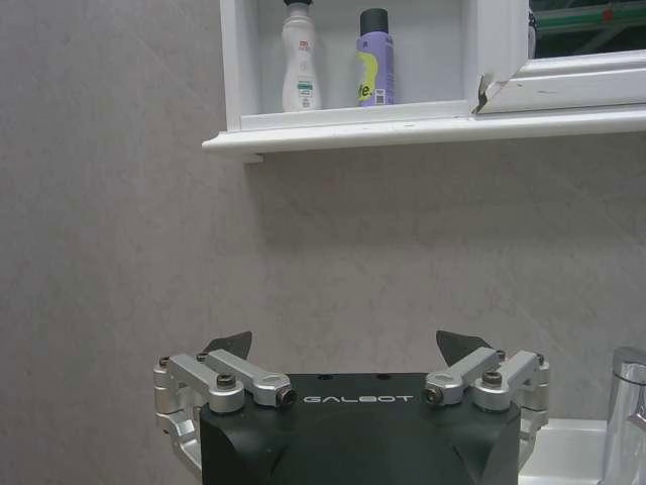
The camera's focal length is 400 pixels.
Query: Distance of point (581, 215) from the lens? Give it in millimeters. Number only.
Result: 501
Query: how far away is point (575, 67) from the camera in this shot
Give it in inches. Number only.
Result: 15.3
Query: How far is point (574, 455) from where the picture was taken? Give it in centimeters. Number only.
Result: 50.9
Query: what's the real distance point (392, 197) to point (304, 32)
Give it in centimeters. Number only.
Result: 23.2
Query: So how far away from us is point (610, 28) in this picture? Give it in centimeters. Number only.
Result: 46.0
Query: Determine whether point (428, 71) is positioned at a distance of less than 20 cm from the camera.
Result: No
